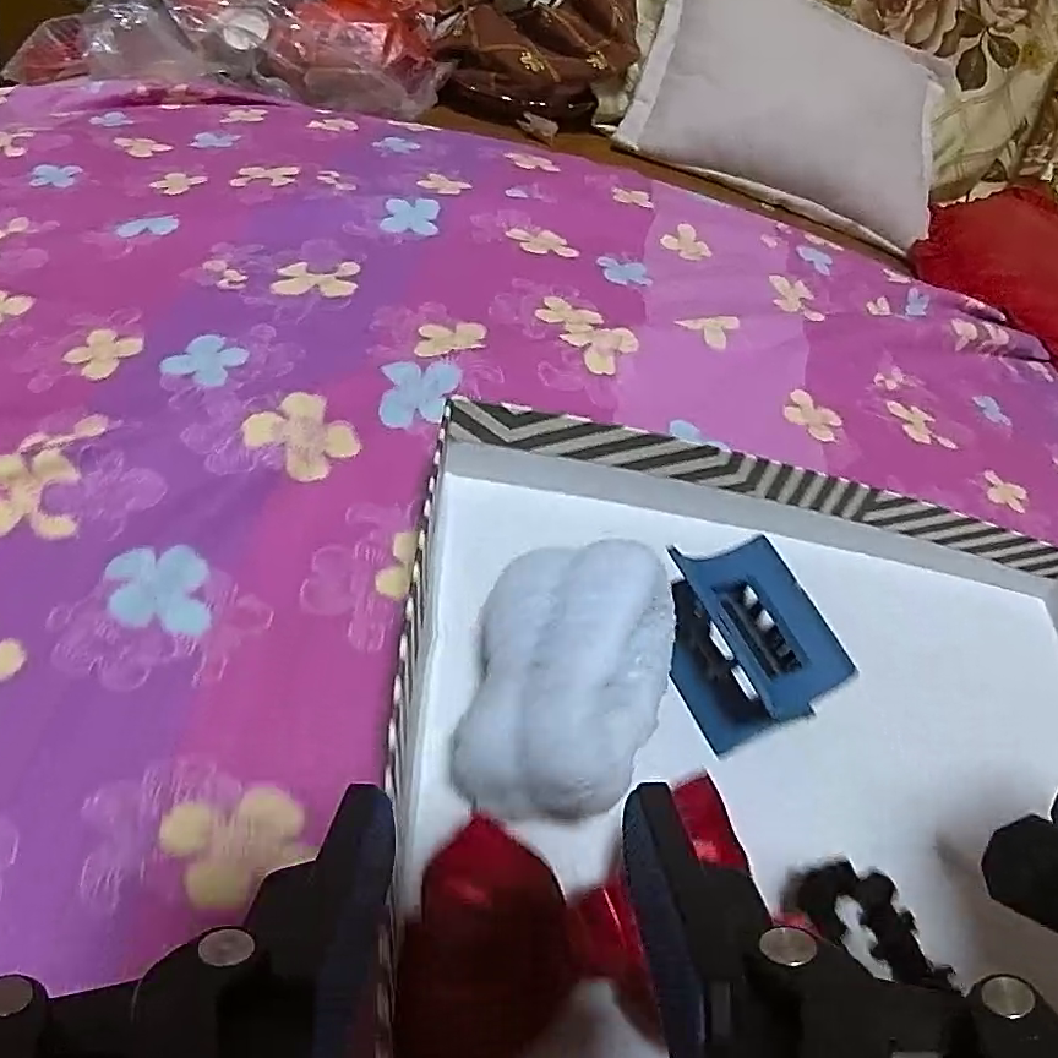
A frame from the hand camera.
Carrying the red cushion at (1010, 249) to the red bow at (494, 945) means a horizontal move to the left in the frame.
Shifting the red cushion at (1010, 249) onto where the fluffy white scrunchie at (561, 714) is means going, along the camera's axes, 563 mm to the left, 444 mm down and 467 mm back.
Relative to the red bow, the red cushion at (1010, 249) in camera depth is farther.
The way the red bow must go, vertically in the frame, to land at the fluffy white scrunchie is up.
